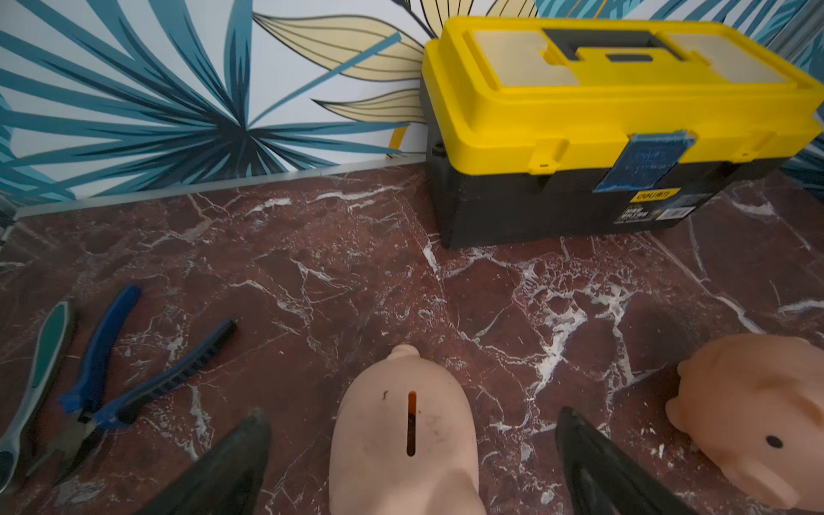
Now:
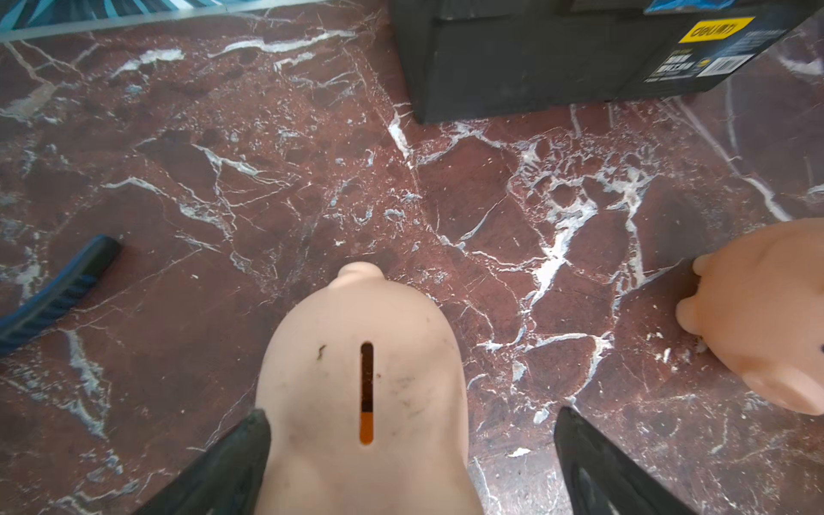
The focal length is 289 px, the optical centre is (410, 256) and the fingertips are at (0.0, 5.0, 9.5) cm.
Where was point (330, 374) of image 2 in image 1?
[390, 408]
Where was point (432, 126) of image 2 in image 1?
[455, 250]
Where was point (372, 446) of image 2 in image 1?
[414, 457]
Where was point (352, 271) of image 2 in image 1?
[401, 349]
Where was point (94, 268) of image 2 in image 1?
[220, 341]
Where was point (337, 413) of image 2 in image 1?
[393, 434]
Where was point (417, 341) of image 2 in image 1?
[444, 395]
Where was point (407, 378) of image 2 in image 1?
[437, 416]
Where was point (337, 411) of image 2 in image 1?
[393, 432]
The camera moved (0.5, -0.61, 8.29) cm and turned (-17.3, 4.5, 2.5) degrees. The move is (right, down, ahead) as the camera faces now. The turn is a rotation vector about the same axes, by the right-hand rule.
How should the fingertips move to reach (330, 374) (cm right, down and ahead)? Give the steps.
Same point in image 1: (390, 408)
Lens distortion: small, but non-square pixels can throw off triangulation
Estimated depth ≈ 10.8 cm
Right of the camera ≈ -3.0 cm
Down from the camera ≈ 4.1 cm
From the fingertips = (right, down, depth) - fingertips = (-3.0, 4.1, 10.8) - (0.0, 5.0, 9.5) = (-3.0, -0.9, 1.3) cm
Between the fingers? no
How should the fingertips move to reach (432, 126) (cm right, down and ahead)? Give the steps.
Same point in image 1: (455, 250)
Lens distortion: small, but non-square pixels can throw off triangulation
Estimated depth ≈ 26.1 cm
Right of the camera ≈ 2.0 cm
Down from the camera ≈ -11.0 cm
From the fingertips = (right, down, depth) - fingertips = (2.0, -11.0, 26.1) - (0.0, 5.0, 9.5) = (2.0, -16.0, 16.6) cm
Between the fingers? no
